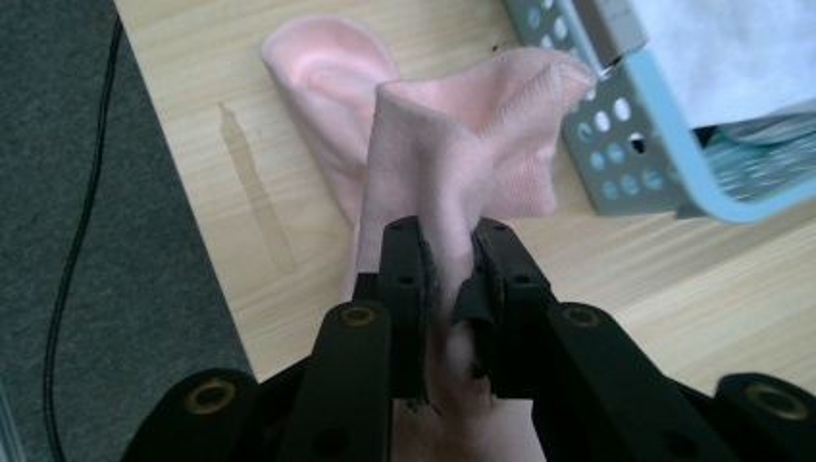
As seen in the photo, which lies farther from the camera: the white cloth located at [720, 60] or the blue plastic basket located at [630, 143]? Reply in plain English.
Measured from the camera, the farther of the white cloth located at [720, 60] and the blue plastic basket located at [630, 143] is the white cloth.
